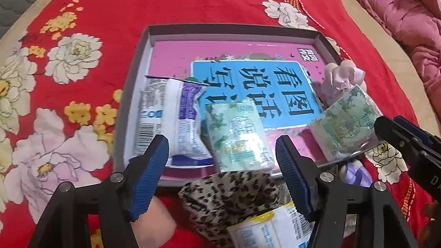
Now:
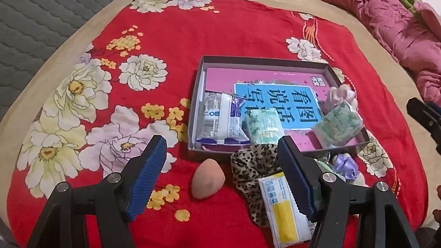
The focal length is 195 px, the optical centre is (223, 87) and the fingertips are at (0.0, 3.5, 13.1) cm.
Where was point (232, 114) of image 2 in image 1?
[182, 114]
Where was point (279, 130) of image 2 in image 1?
[259, 136]
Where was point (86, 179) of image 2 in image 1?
[14, 214]
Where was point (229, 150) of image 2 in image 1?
[180, 176]
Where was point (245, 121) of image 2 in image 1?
[205, 121]
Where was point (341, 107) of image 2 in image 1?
[352, 96]
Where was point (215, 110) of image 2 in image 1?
[157, 108]
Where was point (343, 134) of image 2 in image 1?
[356, 136]
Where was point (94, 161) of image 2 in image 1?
[17, 190]
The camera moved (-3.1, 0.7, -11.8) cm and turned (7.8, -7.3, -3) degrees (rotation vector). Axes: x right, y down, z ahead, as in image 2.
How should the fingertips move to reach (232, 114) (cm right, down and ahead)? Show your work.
Same point in image 1: (182, 114)
Lens distortion: small
With the camera's turn undone = (182, 114) rotated by (-7.8, 7.3, 3) degrees = (205, 139)
Shift in x = 205 - 232 = -27 px
Pixels from centre = 205 - 223 = -18 px
Depth = (focal length * move right - pixels from centre * move ahead) / shift = (195 * (-3.1) - (-18) * (-11.8)) / (-27) = (-604.5 - 212.4) / (-27) = -816.9 / (-27) = 30.3 cm
Right of the camera = (x - centre x) * depth / focal length = (232 - 223) * 30.3 / 195 = 1.4 cm
Down from the camera = (y - centre y) * depth / focal length = (114 - 87) * 30.3 / 195 = 4.2 cm
Offset = (right, down, depth) - fingertips = (1.4, 4.2, 30.3) - (0.0, 3.5, 13.1) = (1.4, 0.7, 17.2) cm
Between the fingers? no
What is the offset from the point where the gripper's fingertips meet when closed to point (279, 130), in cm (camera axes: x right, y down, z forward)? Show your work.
Same point in image 1: (259, 136)
Lens distortion: small
With the camera's turn undone = (259, 136) rotated by (-7.8, 7.3, 3) degrees = (284, 170)
Shift in y = 170 - 130 = 40 px
Pixels from centre = 170 - 87 = 83 px
Depth = (focal length * move down - pixels from centre * move ahead) / shift = (195 * 0.7 - 83 * (-11.8)) / 40 = (136.5 - (-979.4)) / 40 = 1115.9 / 40 = 27.9 cm
Right of the camera ≈ 8.4 cm
Down from the camera ≈ 6.5 cm
Offset = (right, down, depth) - fingertips = (8.4, 6.5, 27.9) - (0.0, 3.5, 13.1) = (8.4, 3.0, 14.8) cm
Between the fingers? no
